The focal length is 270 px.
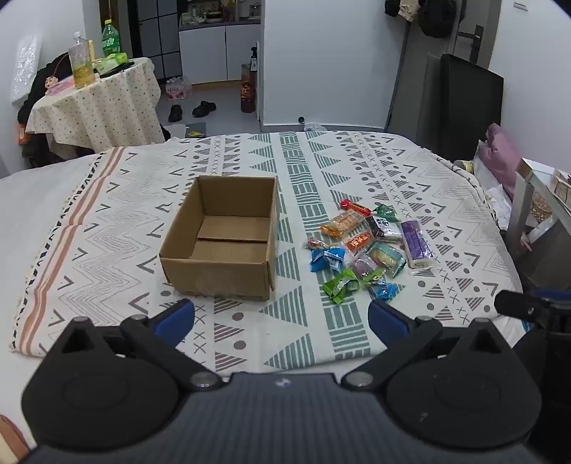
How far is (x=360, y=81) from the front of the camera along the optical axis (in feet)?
4.990

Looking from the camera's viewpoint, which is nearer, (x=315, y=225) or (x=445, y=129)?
(x=315, y=225)

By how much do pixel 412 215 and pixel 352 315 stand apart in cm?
31.3

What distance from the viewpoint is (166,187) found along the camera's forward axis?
630 mm

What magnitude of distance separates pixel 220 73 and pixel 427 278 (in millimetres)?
2839

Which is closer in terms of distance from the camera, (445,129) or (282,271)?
(282,271)

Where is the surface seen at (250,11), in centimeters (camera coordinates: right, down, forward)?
(-35.5, -256.0, 218.2)

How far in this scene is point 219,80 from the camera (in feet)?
8.047

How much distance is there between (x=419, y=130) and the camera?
83.0cm

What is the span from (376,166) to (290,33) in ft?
3.881

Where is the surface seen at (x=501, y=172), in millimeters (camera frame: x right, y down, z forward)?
(699, -207, 606)

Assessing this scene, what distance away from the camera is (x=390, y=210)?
1.743 ft

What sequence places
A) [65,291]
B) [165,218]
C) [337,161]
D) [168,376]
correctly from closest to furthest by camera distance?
[168,376], [65,291], [165,218], [337,161]

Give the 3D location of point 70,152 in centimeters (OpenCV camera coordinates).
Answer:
(-112.3, -45.1, 102.8)

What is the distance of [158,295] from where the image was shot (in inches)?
15.99

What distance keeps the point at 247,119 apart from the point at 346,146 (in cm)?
140.5

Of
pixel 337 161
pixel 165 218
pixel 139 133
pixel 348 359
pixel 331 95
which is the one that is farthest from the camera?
pixel 331 95

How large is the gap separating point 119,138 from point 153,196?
0.497 metres

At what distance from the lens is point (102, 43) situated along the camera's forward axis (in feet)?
2.334

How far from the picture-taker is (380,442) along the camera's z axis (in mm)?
38

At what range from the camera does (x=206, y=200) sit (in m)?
0.514

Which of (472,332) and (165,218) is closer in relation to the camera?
(472,332)

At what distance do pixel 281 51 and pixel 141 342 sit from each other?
1725 millimetres
